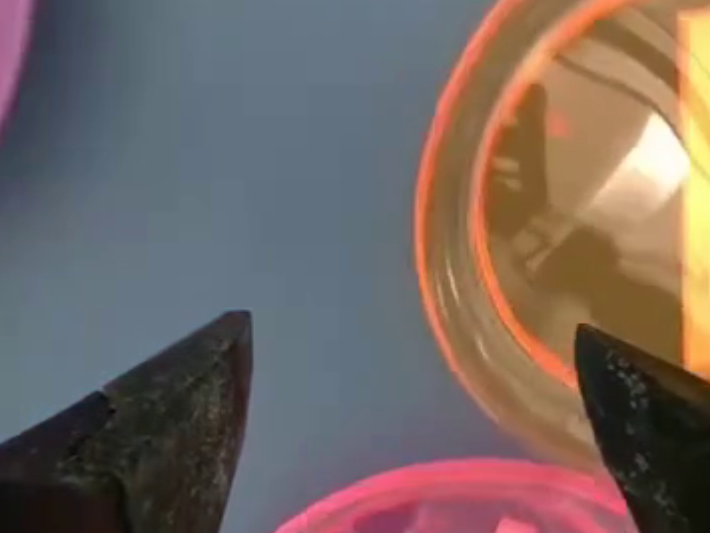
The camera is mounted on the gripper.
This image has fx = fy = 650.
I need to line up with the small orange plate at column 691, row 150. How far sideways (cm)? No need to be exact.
Right by 8 centimeters.
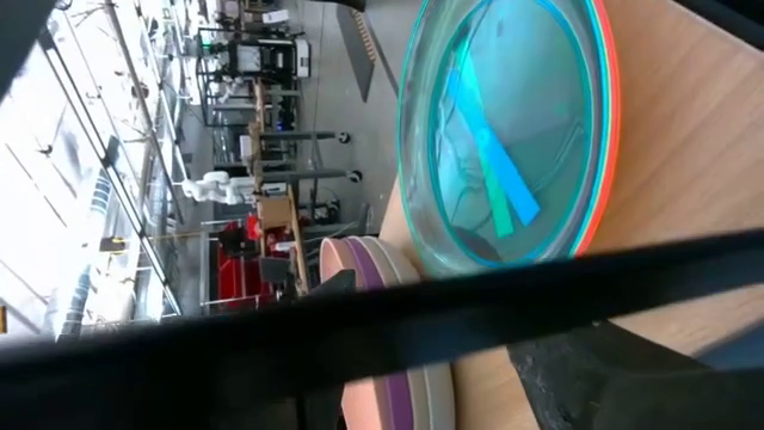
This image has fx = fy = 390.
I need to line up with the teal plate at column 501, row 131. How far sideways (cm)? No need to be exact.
Right by 4 centimeters.
